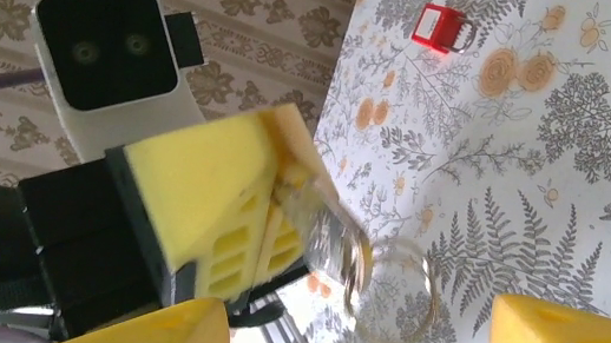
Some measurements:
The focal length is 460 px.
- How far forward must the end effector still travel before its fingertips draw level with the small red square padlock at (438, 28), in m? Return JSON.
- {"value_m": 0.350}
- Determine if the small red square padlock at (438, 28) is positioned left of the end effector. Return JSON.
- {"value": false}
